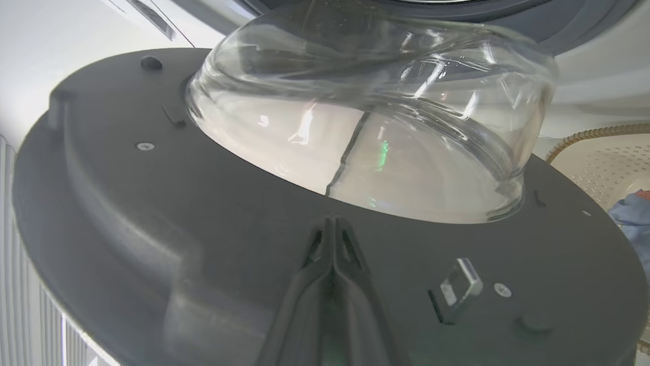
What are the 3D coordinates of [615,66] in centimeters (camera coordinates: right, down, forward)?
(27.4, -10.9, 25.5)

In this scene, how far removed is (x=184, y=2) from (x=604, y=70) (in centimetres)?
43.1

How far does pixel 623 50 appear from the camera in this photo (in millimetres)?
229

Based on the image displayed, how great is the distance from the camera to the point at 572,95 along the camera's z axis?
13.20 inches

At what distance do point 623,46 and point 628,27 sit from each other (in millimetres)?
32

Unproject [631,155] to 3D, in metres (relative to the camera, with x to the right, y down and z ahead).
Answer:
(0.429, -0.038, 0.381)

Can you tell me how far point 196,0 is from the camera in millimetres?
284

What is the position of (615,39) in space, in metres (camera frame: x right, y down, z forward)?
(0.237, -0.117, 0.219)

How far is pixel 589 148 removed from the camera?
388 mm

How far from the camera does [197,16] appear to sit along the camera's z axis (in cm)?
31.1

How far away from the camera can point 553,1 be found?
237 mm

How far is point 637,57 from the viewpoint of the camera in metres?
0.23

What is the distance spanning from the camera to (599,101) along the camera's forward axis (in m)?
0.33

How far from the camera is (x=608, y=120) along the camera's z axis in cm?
35.8

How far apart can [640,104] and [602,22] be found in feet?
0.56
